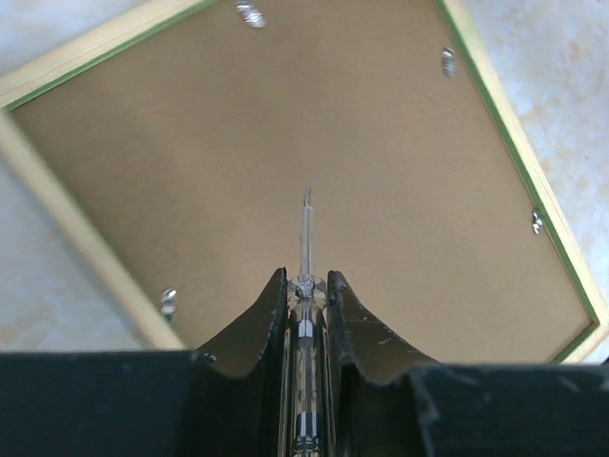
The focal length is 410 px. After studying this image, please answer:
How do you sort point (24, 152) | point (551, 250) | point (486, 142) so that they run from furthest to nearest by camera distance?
1. point (551, 250)
2. point (486, 142)
3. point (24, 152)

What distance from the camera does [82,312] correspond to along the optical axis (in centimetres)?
27.4

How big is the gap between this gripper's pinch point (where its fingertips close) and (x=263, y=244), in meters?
0.155

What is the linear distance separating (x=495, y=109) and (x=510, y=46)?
0.230 feet

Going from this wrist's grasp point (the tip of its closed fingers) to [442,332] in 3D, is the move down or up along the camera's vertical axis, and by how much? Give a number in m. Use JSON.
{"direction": "down", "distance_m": 0.069}

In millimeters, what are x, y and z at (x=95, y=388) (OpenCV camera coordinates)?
(-16, 13, 32)

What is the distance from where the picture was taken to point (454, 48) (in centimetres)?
33.2

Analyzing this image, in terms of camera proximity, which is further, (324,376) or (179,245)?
(179,245)

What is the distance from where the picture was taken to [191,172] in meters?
0.286

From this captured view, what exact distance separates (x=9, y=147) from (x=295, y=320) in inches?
9.49

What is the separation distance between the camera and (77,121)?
265 mm

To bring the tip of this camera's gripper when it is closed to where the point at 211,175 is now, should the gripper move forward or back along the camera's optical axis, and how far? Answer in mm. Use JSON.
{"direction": "forward", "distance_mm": 140}

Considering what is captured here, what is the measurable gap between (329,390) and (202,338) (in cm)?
21.3

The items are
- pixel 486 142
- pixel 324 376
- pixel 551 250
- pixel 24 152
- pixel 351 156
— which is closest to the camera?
pixel 324 376

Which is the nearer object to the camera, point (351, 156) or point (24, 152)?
point (24, 152)

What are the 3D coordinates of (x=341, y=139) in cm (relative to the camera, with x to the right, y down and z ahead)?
(2.7, -6.7, 30.9)

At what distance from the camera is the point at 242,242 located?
297 millimetres

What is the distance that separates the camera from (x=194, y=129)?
28.4cm

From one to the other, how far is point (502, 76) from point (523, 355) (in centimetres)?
25.1

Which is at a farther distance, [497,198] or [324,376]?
[497,198]

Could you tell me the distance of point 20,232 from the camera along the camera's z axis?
0.261 meters

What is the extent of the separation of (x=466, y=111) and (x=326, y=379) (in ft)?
0.982

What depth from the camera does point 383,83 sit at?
31.5cm

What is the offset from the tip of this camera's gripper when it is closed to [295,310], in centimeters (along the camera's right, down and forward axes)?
(-0.5, 0.5, -3.0)

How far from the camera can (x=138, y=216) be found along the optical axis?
0.912 feet

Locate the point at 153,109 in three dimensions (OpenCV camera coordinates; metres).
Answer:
(-0.102, -0.080, 0.277)

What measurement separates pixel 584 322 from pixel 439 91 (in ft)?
0.864
